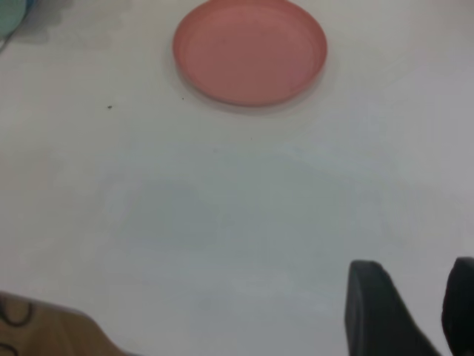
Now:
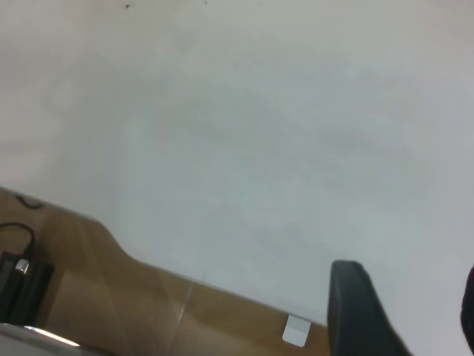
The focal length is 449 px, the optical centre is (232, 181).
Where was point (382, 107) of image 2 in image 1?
[355, 176]
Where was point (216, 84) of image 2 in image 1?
[196, 167]
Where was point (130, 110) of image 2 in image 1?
[114, 199]
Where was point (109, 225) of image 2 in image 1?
[96, 315]
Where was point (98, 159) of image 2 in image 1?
[82, 248]
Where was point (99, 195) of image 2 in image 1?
[84, 285]
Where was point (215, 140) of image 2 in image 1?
[198, 219]
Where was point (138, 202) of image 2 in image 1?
[125, 288]
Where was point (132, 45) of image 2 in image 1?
[114, 140]
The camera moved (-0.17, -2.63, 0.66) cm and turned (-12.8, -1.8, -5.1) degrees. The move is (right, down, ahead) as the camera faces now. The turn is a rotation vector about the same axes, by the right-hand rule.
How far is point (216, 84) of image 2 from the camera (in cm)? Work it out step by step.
Match in image 1: (196, 167)
Lens distortion: small
Without the rotation = (196, 167) rotated by (12.8, 1.8, 5.1) degrees = (215, 62)
Shift in y = 62 - 84 = -22 px
Pixels from centre = 62 - 181 = -119 px
Depth = (focal length × move down - pixels from centre × move ahead) / shift = (449 × (-2.63) - (-119) × 0.66) / (-22) = (-1180.87 - (-78.54)) / (-22) = -1102.33 / (-22) = 50.1 cm
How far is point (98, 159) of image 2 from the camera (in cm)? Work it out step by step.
Match in image 1: (82, 248)
Lens distortion: small
Without the rotation = (82, 248) rotated by (12.8, 1.8, 5.1) degrees = (97, 134)
Shift in y = 134 - 159 = -25 px
Pixels from centre = 134 - 181 = -47 px
Depth = (focal length × move down - pixels from centre × move ahead) / shift = (449 × (-2.63) - (-47) × 0.66) / (-25) = (-1180.87 - (-31.02)) / (-25) = -1149.85 / (-25) = 46.0 cm
